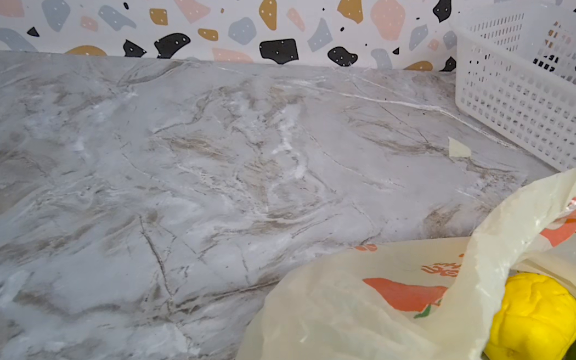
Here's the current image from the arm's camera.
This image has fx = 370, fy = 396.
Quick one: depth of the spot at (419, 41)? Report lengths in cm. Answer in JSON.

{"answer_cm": 63.2}

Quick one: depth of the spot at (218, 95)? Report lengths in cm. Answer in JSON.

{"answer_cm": 52.0}

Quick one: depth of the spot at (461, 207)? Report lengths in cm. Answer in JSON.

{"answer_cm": 37.2}

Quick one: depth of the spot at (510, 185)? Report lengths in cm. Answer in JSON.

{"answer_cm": 40.1}

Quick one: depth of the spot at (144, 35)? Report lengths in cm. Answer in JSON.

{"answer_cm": 60.1}

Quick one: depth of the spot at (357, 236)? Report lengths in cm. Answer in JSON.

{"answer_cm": 34.2}

